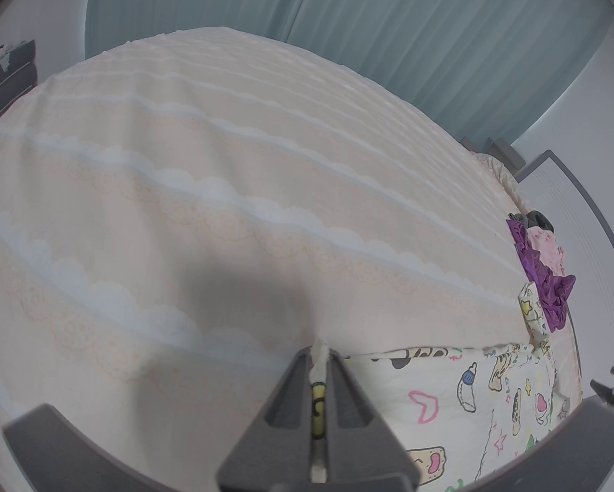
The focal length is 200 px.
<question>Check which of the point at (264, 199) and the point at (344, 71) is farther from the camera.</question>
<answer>the point at (344, 71)</answer>
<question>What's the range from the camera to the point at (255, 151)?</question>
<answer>about 139 millimeters</answer>
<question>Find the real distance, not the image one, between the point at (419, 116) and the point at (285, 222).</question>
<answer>about 818 millimeters</answer>
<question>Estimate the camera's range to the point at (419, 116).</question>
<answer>about 605 millimeters</answer>
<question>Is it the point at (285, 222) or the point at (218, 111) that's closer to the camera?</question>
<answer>the point at (285, 222)</answer>
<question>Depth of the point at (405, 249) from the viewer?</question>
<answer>about 144 millimeters</answer>
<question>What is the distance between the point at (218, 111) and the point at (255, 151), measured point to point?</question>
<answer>about 70 millimeters</answer>
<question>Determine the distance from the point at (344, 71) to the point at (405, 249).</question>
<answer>about 721 millimeters</answer>
